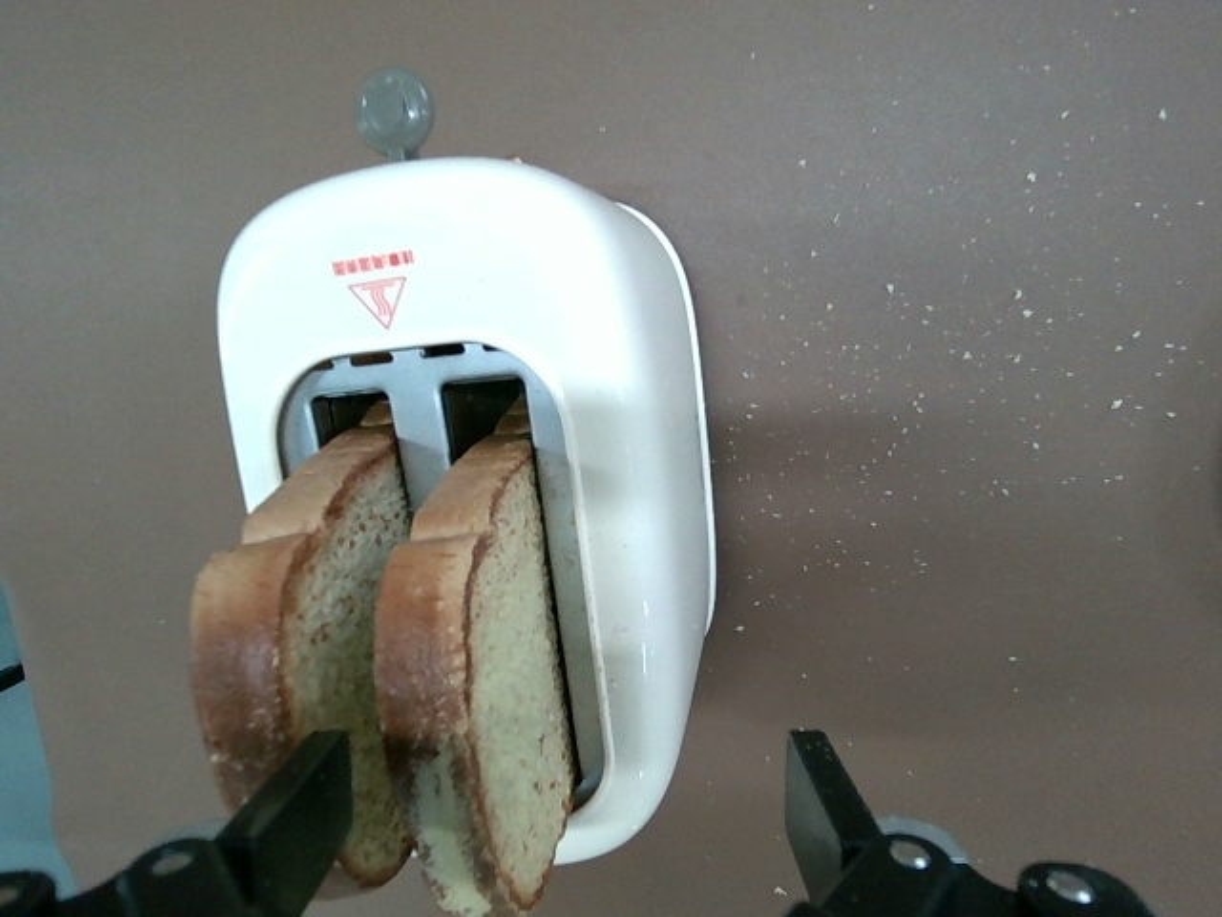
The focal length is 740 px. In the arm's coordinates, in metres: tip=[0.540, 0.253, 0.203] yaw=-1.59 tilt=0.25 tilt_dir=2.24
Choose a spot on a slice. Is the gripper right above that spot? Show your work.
Slice: pixel (281, 606)
Going straight down, the gripper lands at: (616, 639)
Error right in the picture ≈ -0.058 m
Error up in the picture ≈ 0.036 m
Picture right, in the arm's axes = (cos(yaw), sin(yaw)) = (cos(-1.59), sin(-1.59)) = (-0.019, -1.000)
Picture up, in the arm's axes = (-sin(yaw), cos(yaw)) = (1.000, -0.019)
Move = error right × picture right + error up × picture up = -0.058 × (-0.019, -1.000) + 0.036 × (1.000, -0.019) = (0.037, 0.057) m
New position = tip + move = (0.540, 0.253) + (0.037, 0.057) = (0.577, 0.310) m
Distance to move = √(0.037² + 0.057²) = 0.068 m
Lined up (within 0.02 m)? 0.068 ≥ 0.02, so no
